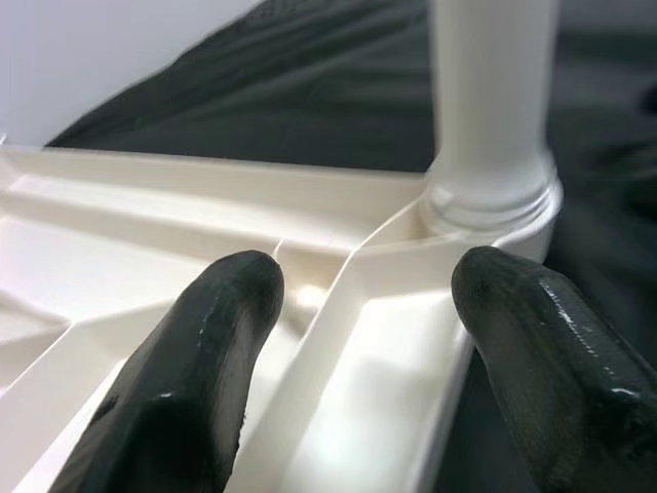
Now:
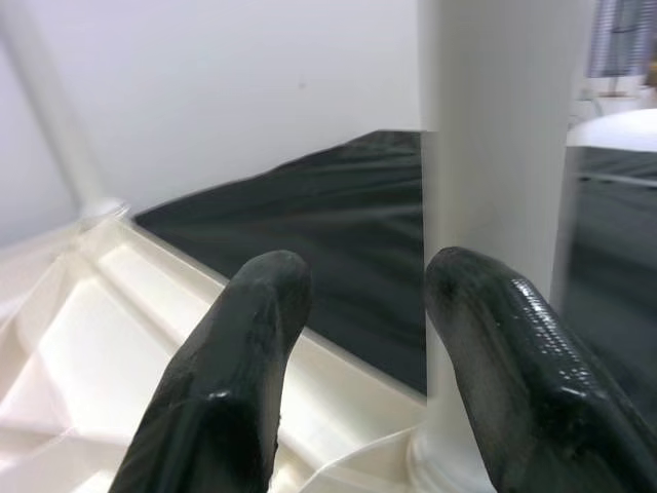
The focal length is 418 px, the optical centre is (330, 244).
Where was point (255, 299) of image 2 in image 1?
on the gripper
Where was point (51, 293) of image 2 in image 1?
out of view
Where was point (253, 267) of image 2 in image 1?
on the gripper
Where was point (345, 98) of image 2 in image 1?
out of view
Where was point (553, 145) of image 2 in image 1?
moved
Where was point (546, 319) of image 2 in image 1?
on the gripper
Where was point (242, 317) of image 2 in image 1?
on the gripper
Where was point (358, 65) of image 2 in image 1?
out of view
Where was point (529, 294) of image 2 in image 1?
on the gripper
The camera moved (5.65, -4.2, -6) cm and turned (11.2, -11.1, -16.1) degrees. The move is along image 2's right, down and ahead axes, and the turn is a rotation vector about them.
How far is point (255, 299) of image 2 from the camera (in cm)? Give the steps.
In image 1: it moves with the camera, so can't triangulate
Depth by eye: about 7.2 cm
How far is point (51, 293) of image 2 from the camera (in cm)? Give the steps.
In image 1: out of view, so can't triangulate
Depth by eye: about 34.3 cm
